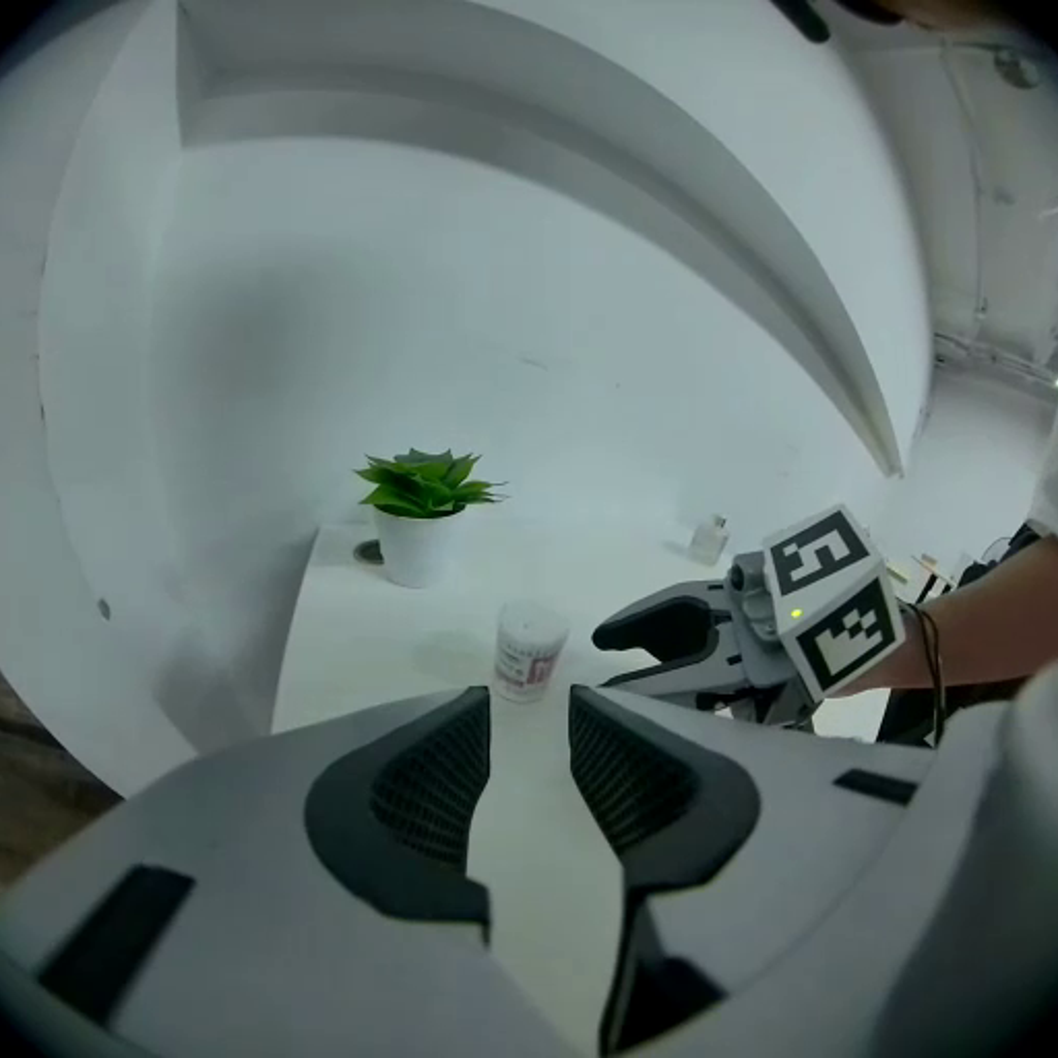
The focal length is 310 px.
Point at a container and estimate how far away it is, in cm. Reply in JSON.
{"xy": [532, 651], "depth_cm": 22.3}
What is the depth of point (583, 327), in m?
0.468
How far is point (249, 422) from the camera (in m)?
0.335
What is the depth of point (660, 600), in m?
0.238
